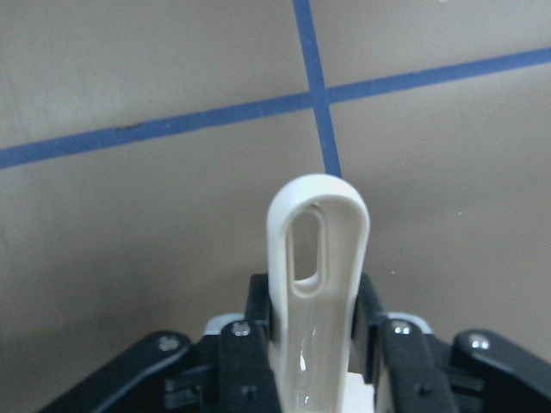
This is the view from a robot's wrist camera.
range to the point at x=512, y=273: 0.270 m
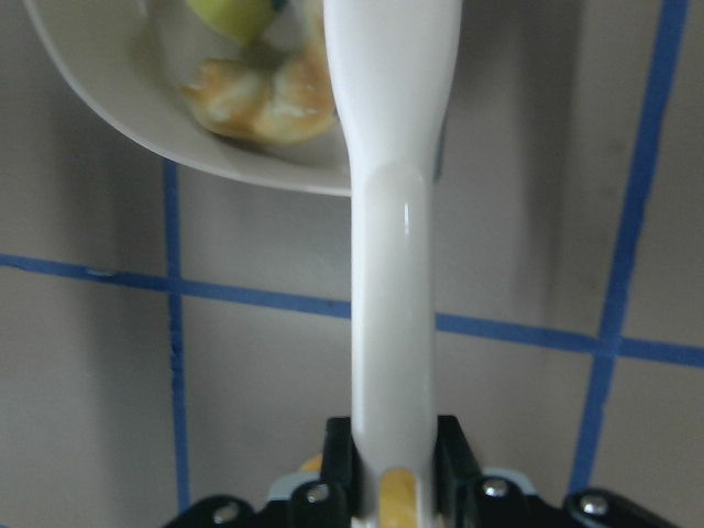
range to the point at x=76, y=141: 0.311 m
